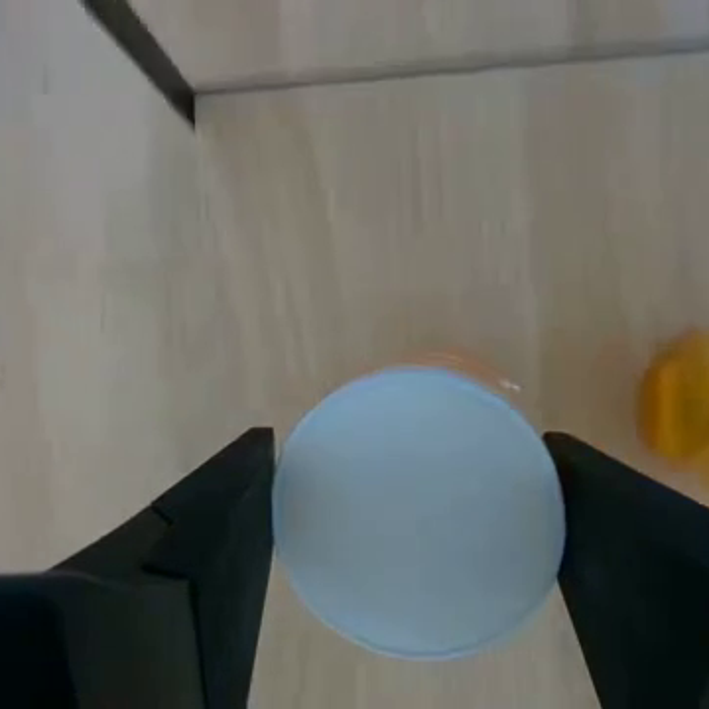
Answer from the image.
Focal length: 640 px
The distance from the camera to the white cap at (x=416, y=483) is 93 millimetres.
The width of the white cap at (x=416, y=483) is 42 millimetres.
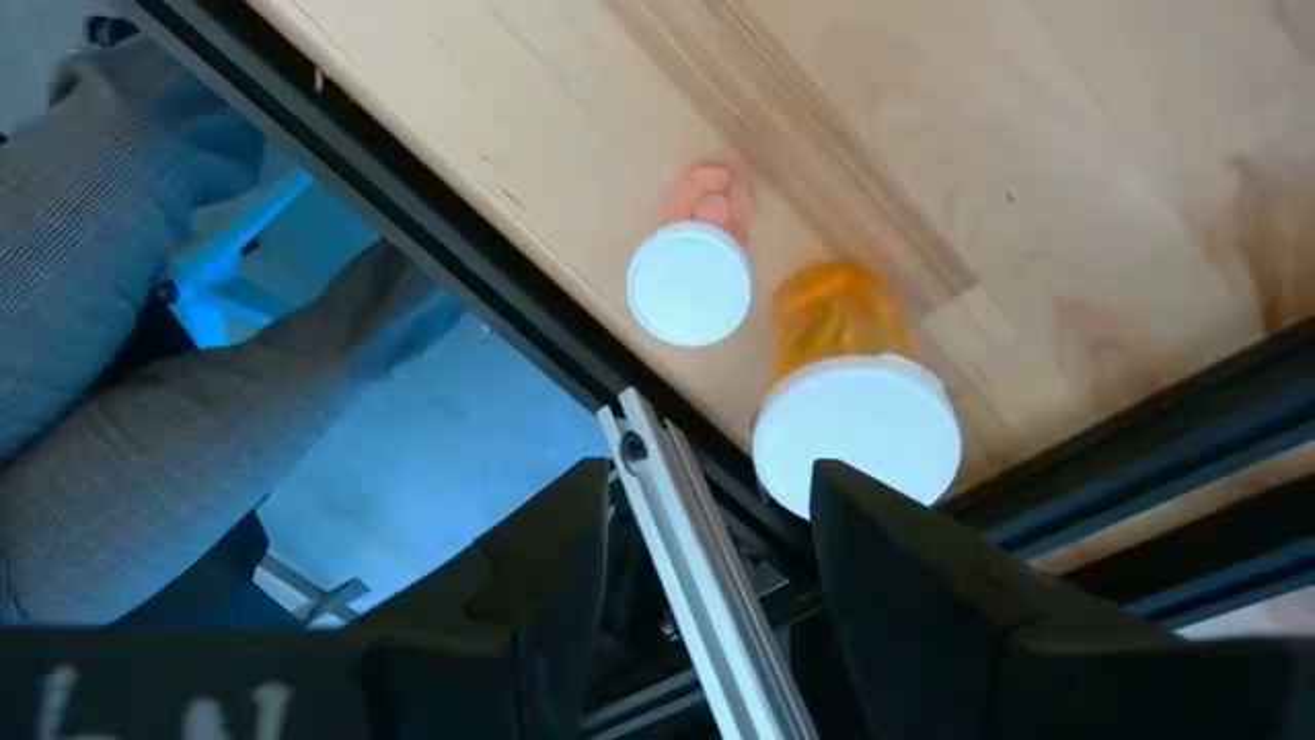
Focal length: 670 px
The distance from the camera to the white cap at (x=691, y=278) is 137 millimetres.
